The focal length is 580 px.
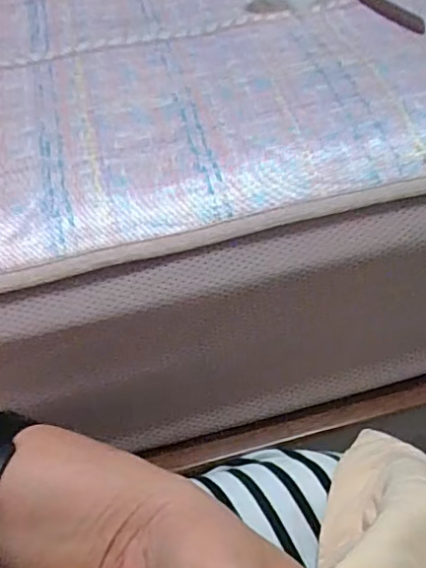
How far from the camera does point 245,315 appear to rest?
382 millimetres

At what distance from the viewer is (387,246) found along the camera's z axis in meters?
0.38

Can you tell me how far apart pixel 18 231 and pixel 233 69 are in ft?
0.70

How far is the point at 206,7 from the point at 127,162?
0.809 feet

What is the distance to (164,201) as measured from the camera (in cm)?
37.2

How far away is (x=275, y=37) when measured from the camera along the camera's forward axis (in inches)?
19.41

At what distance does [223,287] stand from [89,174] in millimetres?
115

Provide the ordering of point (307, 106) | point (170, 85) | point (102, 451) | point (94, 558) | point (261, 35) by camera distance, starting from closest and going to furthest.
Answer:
point (94, 558), point (102, 451), point (307, 106), point (170, 85), point (261, 35)

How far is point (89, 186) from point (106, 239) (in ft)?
0.13

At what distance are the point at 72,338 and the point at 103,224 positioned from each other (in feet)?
0.24

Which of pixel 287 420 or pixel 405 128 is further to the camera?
pixel 287 420

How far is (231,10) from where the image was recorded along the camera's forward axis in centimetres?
54.0

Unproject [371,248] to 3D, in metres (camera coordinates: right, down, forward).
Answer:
(0.105, -0.024, 0.378)

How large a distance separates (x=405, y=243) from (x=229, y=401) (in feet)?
0.56

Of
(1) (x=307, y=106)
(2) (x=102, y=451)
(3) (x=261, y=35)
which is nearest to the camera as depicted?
(2) (x=102, y=451)

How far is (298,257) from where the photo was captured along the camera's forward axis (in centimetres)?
36.7

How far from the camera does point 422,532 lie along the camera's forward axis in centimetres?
22.7

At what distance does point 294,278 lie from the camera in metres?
0.37

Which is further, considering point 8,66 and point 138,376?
point 8,66

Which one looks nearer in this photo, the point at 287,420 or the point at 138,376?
the point at 138,376

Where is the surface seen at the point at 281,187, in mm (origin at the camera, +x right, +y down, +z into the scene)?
(44, -61, 373)

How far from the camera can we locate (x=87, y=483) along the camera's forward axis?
0.26 meters

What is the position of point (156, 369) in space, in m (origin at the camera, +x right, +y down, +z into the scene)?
(-0.039, 0.059, 0.394)
